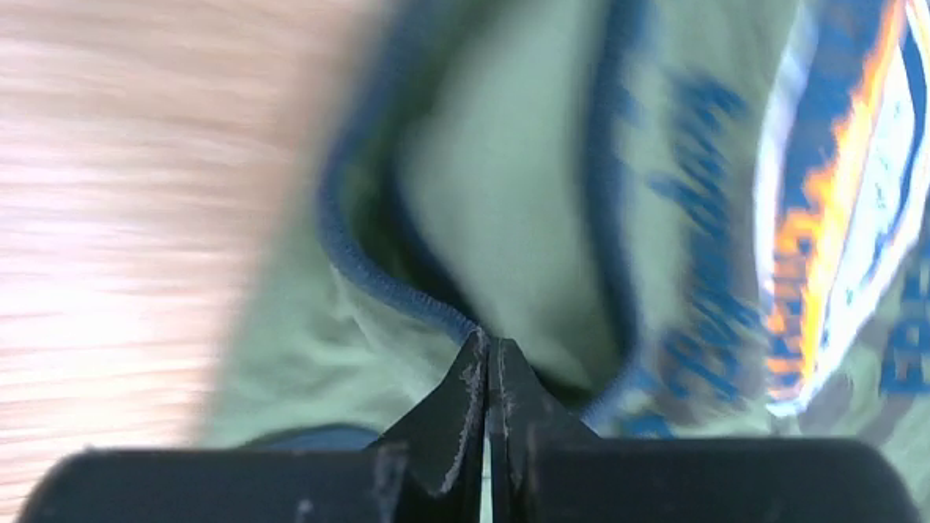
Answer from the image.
Estimate the straight-line distance from the gripper tips to the cloth at pixel (543, 174). Answer in centimetres. Round it. Return JSON.
=> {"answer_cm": 6}
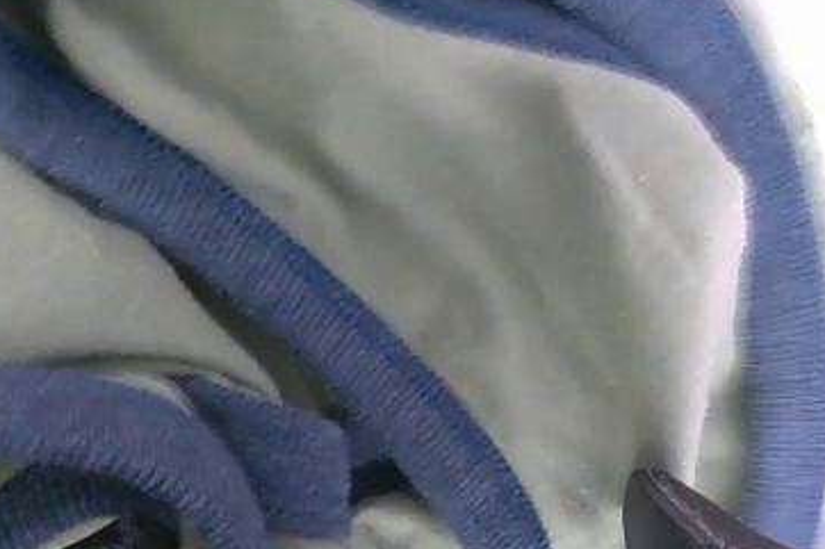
Estimate the straight-line distance from the gripper tips to the cloth at pixel (324, 187). Answer in centimetres. Round it. Return JSON.
=> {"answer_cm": 6}
